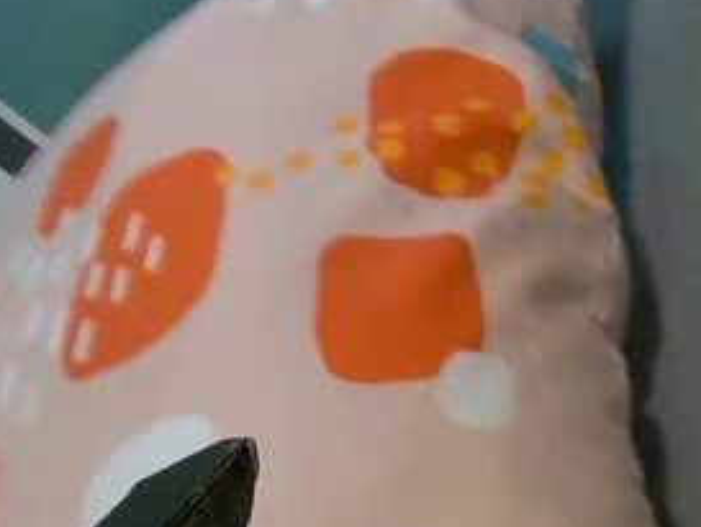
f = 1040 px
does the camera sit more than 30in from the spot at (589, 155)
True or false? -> False
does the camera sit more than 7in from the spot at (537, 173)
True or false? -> True
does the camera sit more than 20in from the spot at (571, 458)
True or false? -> False
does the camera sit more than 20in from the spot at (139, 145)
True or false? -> False
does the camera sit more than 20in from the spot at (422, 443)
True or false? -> False
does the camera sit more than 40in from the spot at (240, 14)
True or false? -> False
